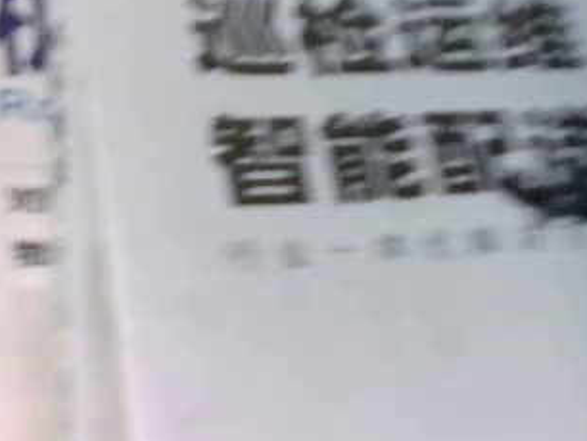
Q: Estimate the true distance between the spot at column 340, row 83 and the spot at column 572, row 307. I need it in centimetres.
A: 5.7
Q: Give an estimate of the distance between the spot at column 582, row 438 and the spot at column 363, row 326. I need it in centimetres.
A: 3.9
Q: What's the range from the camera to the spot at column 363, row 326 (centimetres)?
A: 18.7
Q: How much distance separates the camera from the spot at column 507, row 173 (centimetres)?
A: 20.6
